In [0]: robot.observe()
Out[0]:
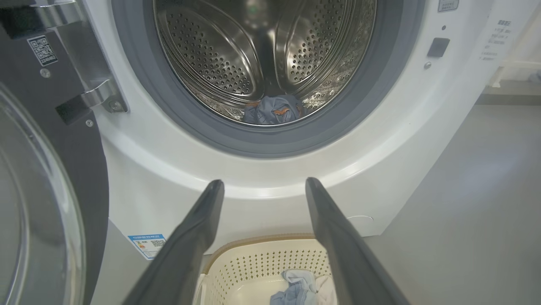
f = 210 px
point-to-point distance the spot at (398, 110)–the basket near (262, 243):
310 millimetres
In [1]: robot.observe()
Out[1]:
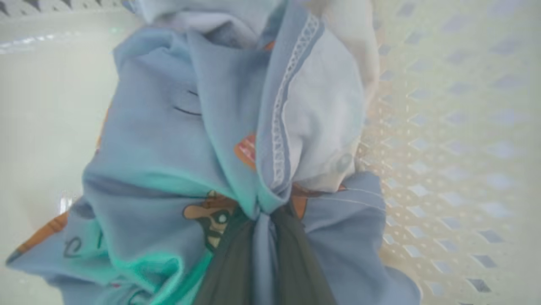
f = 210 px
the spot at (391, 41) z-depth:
161 millimetres
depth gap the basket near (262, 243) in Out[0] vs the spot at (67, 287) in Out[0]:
253 millimetres
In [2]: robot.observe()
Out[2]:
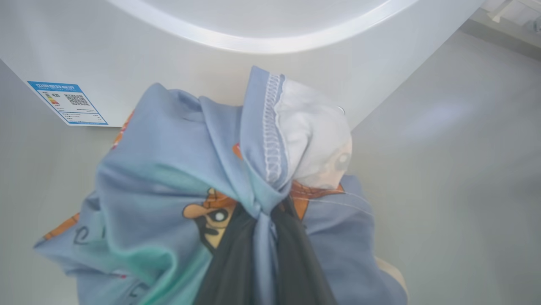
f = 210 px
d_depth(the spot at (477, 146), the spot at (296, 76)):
341 millimetres
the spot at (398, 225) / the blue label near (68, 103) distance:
652 millimetres
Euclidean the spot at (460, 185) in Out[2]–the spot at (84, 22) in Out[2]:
836 millimetres
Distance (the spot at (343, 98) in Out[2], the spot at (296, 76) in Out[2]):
113 millimetres
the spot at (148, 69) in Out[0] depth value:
215 millimetres
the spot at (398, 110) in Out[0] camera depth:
290 millimetres
